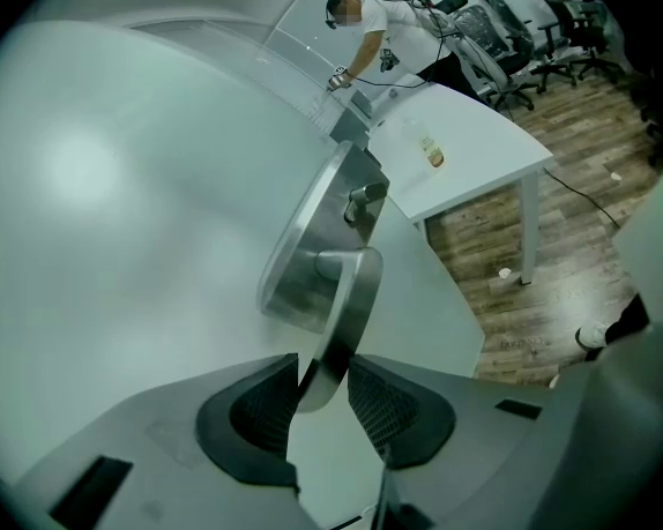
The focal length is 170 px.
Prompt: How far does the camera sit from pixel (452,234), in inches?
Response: 42.7

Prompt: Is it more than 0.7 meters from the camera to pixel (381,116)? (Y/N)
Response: Y

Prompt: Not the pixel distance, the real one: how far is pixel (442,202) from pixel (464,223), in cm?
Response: 93.9

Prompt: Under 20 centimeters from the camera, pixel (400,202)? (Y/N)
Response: N

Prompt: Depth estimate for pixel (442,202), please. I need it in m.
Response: 0.377

